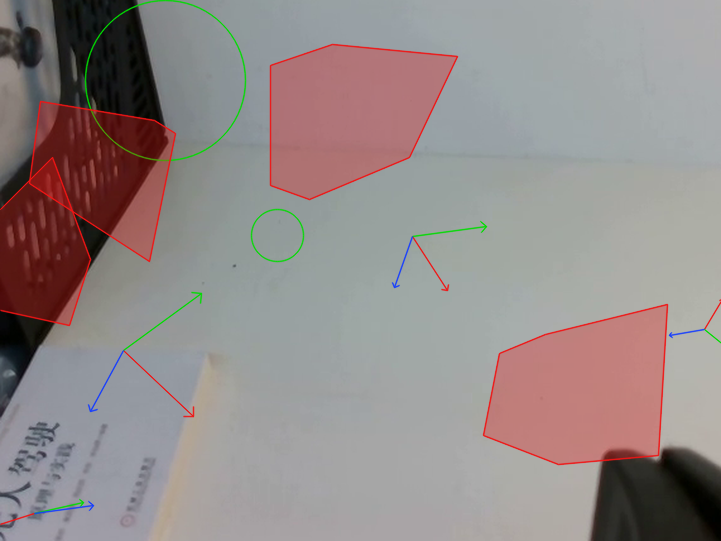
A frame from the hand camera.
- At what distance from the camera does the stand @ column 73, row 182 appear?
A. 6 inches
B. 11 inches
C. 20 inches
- C
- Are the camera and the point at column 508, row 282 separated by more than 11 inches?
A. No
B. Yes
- B
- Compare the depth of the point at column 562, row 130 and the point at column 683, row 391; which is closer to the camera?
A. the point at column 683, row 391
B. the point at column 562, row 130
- A
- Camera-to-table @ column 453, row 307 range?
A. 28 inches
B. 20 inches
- B
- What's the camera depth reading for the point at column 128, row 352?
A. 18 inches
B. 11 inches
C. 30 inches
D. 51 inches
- A
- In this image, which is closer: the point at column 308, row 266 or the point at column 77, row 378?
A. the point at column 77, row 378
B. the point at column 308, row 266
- A
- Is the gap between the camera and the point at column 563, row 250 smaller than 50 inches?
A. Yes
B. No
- A
